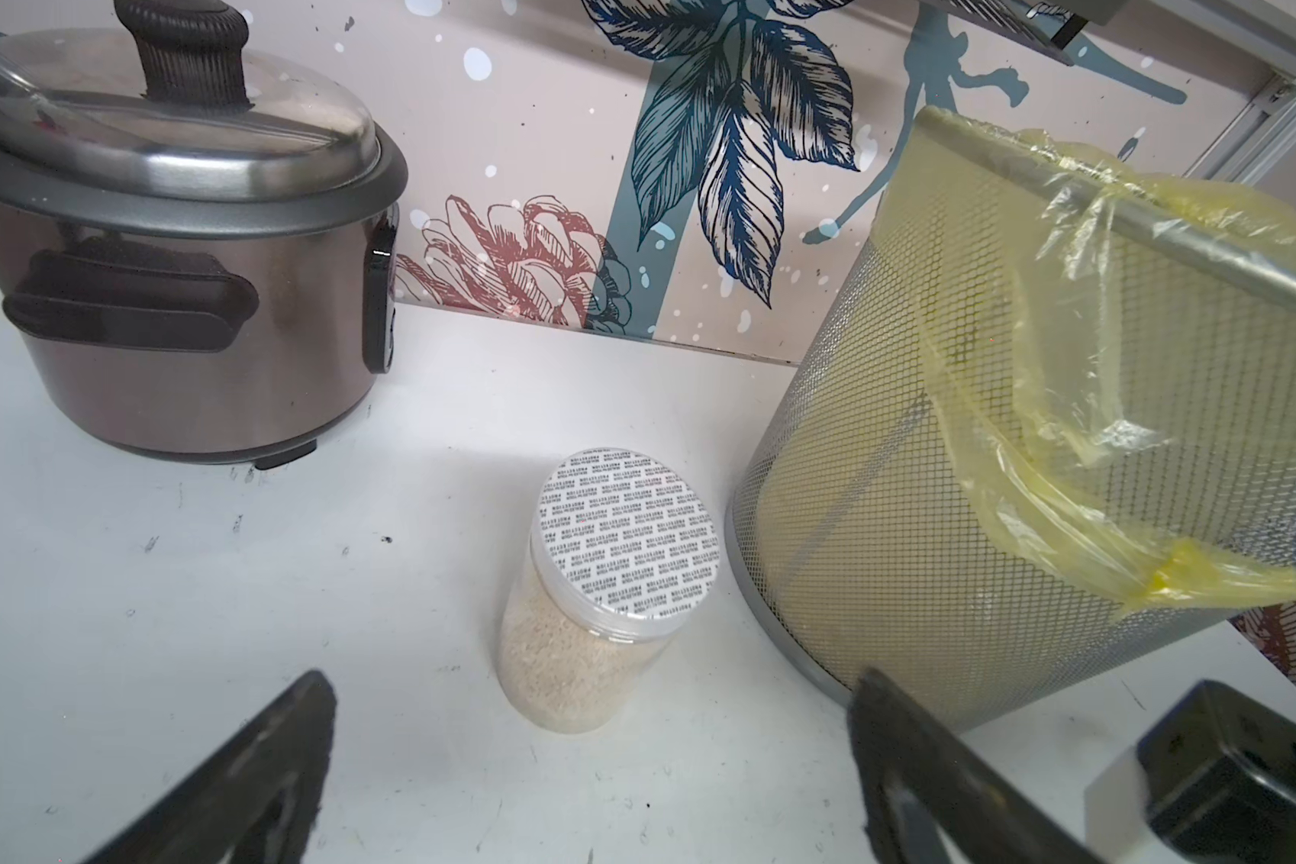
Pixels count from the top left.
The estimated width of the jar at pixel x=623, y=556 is 2.7 inches.
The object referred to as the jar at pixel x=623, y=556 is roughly 5.5 inches long.
